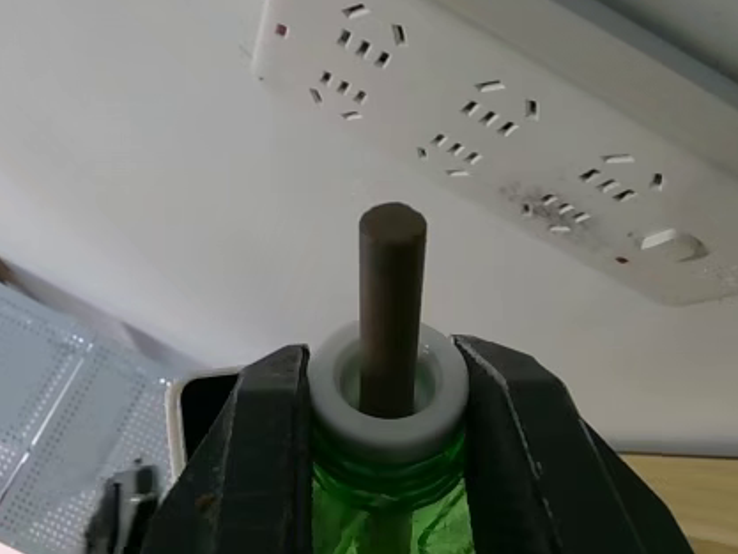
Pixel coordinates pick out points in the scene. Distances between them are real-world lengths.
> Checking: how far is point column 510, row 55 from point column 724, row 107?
5.0 cm
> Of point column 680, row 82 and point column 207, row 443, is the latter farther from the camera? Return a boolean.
false
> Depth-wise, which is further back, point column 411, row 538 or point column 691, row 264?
point column 691, row 264
